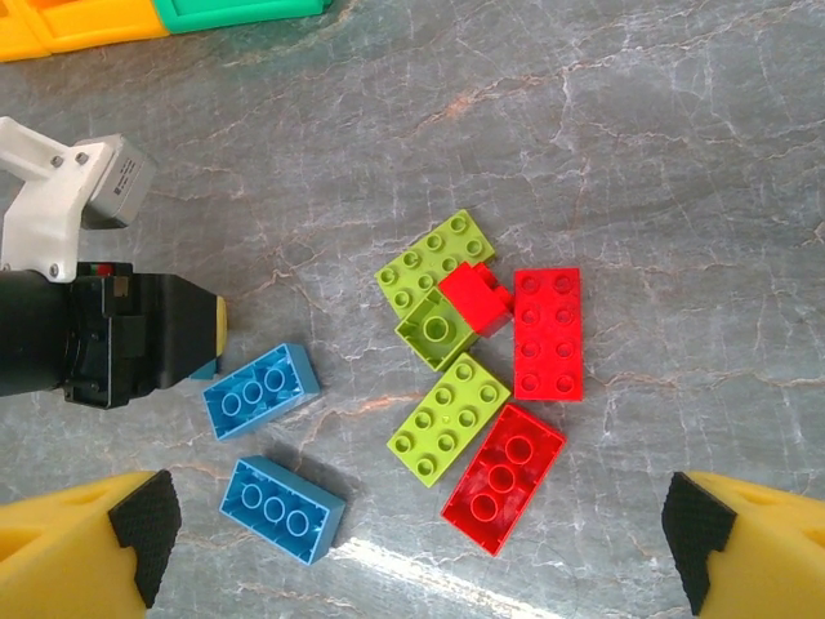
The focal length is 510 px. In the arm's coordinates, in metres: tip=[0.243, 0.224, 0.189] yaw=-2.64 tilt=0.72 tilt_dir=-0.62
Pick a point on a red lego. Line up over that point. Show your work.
Red lego: at (520, 450)
Going straight down, the gripper lands at: (537, 434)
Offset right in the image ≈ -0.009 m
Offset up in the image ≈ -0.008 m
Image right, in the arm's axes = (cos(yaw), sin(yaw)) = (cos(-2.64), sin(-2.64)) = (-0.877, -0.481)
Image up, in the arm's axes = (-sin(yaw), cos(yaw)) = (0.481, -0.877)
Move = offset right × image right + offset up × image up = -0.009 × (-0.877, -0.481) + (-0.008) × (0.481, -0.877) = (0.004, 0.011) m
New position = tip + move = (0.243, 0.224) + (0.004, 0.011) = (0.247, 0.235) m
Length of the move = √(0.004² + 0.011²) = 0.012 m
Lined up before moving (within 0.02 m)? 0.012 < 0.02, so yes
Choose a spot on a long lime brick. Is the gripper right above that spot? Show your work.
Long lime brick: at (468, 393)
Going straight down, the gripper lands at: (537, 434)
Offset right in the image ≈ -0.033 m
Offset up in the image ≈ 0.019 m
Image right, in the arm's axes = (cos(yaw), sin(yaw)) = (cos(-2.64), sin(-2.64)) = (-0.877, -0.481)
Image up, in the arm's axes = (-sin(yaw), cos(yaw)) = (0.481, -0.877)
Move = offset right × image right + offset up × image up = -0.033 × (-0.877, -0.481) + 0.019 × (0.481, -0.877) = (0.038, -0.001) m
New position = tip + move = (0.243, 0.224) + (0.038, -0.001) = (0.281, 0.223) m
Length of the move = √(0.038² + (-0.001)²) = 0.038 m
Lined up (within 0.02 m)? 0.038 ≥ 0.02, so no
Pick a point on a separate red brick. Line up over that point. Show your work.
Separate red brick: at (473, 290)
Going straight down, the gripper lands at: (537, 434)
Offset right in the image ≈ -0.026 m
Offset up in the image ≈ 0.069 m
Image right, in the arm's axes = (cos(yaw), sin(yaw)) = (cos(-2.64), sin(-2.64)) = (-0.877, -0.481)
Image up, in the arm's axes = (-sin(yaw), cos(yaw)) = (0.481, -0.877)
Move = offset right × image right + offset up × image up = -0.026 × (-0.877, -0.481) + 0.069 × (0.481, -0.877) = (0.056, -0.048) m
New position = tip + move = (0.243, 0.224) + (0.056, -0.048) = (0.299, 0.176) m
Length of the move = √(0.056² + (-0.048)²) = 0.074 m
Lined up before moving (within 0.02 m)? 0.074 ≥ 0.02, so no
